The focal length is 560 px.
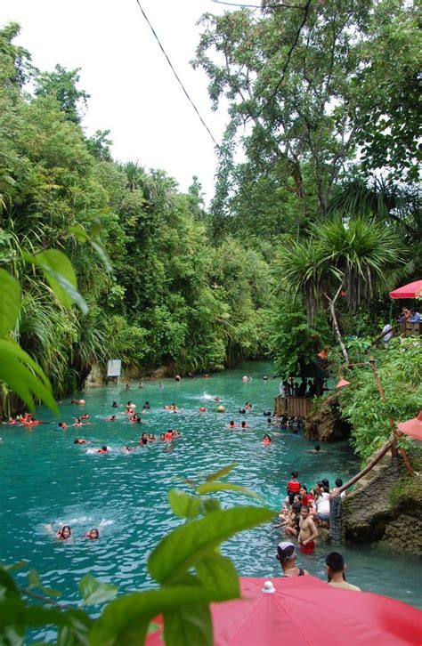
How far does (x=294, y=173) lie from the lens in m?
18.0

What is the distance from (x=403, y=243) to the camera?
15289 millimetres

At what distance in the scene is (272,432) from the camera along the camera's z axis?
1769cm

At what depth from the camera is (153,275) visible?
103 ft

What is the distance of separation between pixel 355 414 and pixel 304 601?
678 cm

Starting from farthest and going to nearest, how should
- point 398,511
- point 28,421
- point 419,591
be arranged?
point 28,421, point 398,511, point 419,591

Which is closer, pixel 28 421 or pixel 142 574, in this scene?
pixel 142 574

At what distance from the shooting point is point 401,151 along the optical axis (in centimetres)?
1501

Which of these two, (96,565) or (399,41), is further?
(399,41)

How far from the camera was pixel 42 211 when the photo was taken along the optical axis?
70.6 feet

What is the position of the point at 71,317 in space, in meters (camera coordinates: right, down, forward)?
(-5.39, -0.22, 21.80)

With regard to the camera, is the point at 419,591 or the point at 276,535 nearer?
the point at 419,591

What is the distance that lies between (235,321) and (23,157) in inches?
759

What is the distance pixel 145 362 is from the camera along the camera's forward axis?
99.9 feet

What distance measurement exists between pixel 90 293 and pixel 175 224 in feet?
34.9

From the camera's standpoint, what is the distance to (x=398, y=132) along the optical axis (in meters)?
15.1

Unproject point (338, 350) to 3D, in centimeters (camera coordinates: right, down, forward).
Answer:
(331, 70, 1459)

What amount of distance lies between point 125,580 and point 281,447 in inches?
342

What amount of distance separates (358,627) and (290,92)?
47.8 ft

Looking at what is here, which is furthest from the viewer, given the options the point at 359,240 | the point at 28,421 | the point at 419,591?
the point at 28,421

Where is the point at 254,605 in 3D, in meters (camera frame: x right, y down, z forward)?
(0.31, 2.01, 4.00)

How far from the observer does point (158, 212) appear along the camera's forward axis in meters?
31.2

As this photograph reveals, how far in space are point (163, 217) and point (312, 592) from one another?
1135 inches
